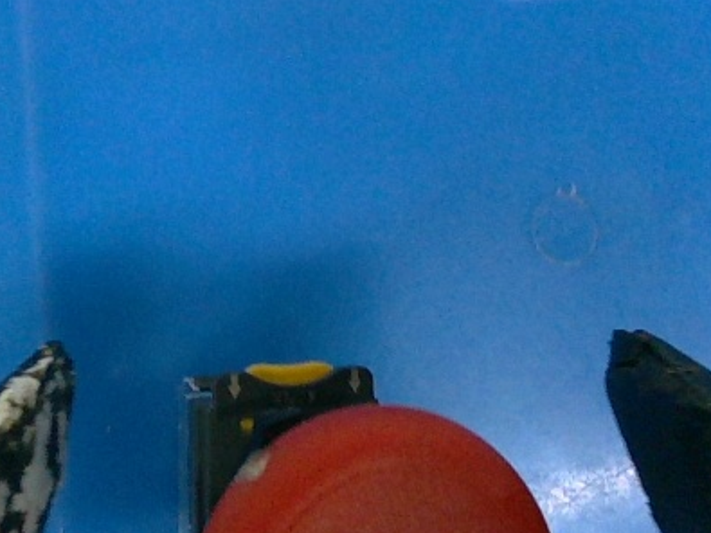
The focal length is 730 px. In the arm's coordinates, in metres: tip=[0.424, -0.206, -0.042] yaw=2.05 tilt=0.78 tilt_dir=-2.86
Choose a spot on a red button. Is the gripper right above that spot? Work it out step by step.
Red button: pixel (377, 515)
Going straight down, the gripper lands at: (321, 364)
Offset right in the image ~ -0.004 m
Offset up in the image ~ -0.015 m
Image right, in the arm's axes = (cos(yaw), sin(yaw)) = (cos(2.05), sin(2.05)) = (-0.461, 0.887)
Image up, in the arm's axes = (-sin(yaw), cos(yaw)) = (-0.887, -0.461)
Move = offset right * image right + offset up * image up = -0.004 * (-0.461, 0.887) + (-0.015) * (-0.887, -0.461) = (0.015, 0.003) m
New position = tip + move = (0.424, -0.206) + (0.015, 0.003) = (0.439, -0.203) m
Distance to move = sqrt(0.015**2 + 0.003**2) = 0.015 m
Lined up (within 0.02 m)? 0.015 < 0.02, so yes
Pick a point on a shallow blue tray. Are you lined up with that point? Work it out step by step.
Shallow blue tray: pixel (231, 76)
Going straight down, the gripper lands at: (321, 364)
Offset right in the image ~ -0.011 m
Offset up in the image ~ 0.060 m
Image right, in the arm's axes = (cos(yaw), sin(yaw)) = (cos(2.05), sin(2.05)) = (-0.461, 0.887)
Image up, in the arm's axes = (-sin(yaw), cos(yaw)) = (-0.887, -0.461)
Move = offset right * image right + offset up * image up = -0.011 * (-0.461, 0.887) + 0.060 * (-0.887, -0.461) = (-0.048, -0.037) m
New position = tip + move = (0.424, -0.206) + (-0.048, -0.037) = (0.376, -0.243) m
Distance to move = sqrt((-0.048)**2 + (-0.037)**2) = 0.061 m
Lined up (within 0.02 m)? 0.061 >= 0.02, so no
